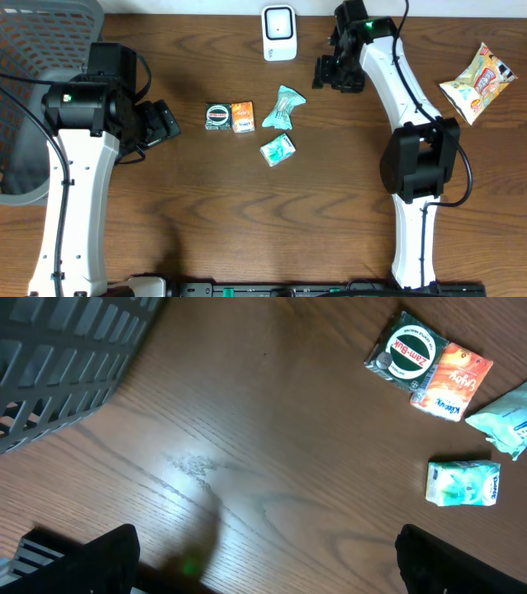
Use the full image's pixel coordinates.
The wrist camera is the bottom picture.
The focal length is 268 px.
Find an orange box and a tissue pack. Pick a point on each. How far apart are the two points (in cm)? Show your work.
Orange box: pixel (452, 379), depth ≈ 29.0 cm
Tissue pack: pixel (463, 480), depth ≈ 31.8 cm
Offset across the image ≈ 11.8 cm
Depth offset = 31.8 - 29.0 = 2.8 cm
Distance = sqrt(offset across the image^2 + depth offset^2) = sqrt(11.8^2 + 2.8^2) = 12.1 cm
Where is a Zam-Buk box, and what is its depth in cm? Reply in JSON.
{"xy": [409, 357], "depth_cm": 28.9}
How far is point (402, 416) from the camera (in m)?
0.328
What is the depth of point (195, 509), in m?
0.346
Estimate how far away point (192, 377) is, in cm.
30.9
